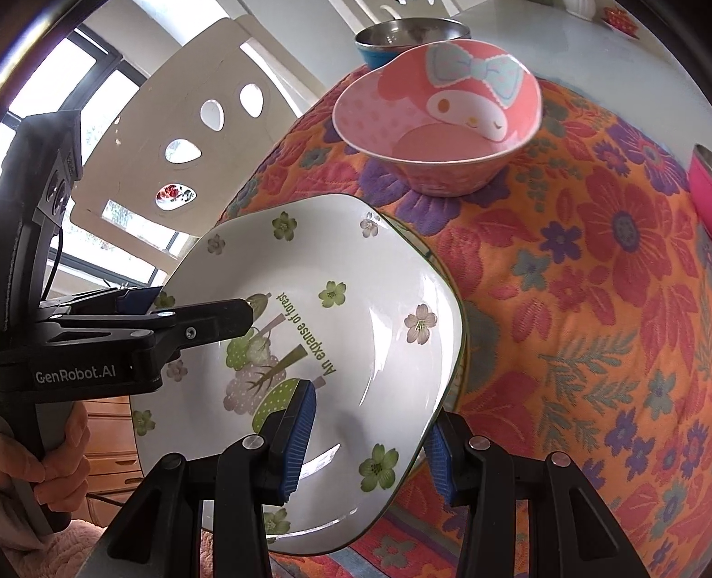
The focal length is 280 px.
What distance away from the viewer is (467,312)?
0.187 meters

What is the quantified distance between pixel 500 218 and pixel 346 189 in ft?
0.458

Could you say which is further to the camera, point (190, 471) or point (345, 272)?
point (345, 272)

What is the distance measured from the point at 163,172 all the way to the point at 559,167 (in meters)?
0.489

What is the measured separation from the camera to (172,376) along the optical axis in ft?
0.476

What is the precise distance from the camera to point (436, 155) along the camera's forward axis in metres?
0.223

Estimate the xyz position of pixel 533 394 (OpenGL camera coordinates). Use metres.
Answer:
(0.121, -0.069, -0.153)

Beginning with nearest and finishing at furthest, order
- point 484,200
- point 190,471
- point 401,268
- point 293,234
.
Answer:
point 190,471 < point 401,268 < point 293,234 < point 484,200

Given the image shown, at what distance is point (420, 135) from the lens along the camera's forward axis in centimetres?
23.6

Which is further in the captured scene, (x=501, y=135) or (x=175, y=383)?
(x=501, y=135)

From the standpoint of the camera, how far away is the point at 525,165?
0.206m

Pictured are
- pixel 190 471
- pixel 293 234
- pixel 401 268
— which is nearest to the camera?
pixel 190 471

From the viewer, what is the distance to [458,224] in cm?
20.8

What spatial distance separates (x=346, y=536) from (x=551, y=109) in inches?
15.93

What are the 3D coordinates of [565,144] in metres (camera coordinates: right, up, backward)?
(0.208, 0.153, -0.197)

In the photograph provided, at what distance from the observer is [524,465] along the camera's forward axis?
62 mm

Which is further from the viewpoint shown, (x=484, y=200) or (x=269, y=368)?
(x=484, y=200)

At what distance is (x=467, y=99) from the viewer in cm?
20.7

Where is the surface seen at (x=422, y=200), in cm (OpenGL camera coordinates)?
(5.5, 7.5, -22.4)

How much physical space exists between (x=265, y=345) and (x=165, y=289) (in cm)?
8.2

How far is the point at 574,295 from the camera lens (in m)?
0.162

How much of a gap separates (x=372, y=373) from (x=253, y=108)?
456 mm

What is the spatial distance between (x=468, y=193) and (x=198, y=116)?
0.393 m
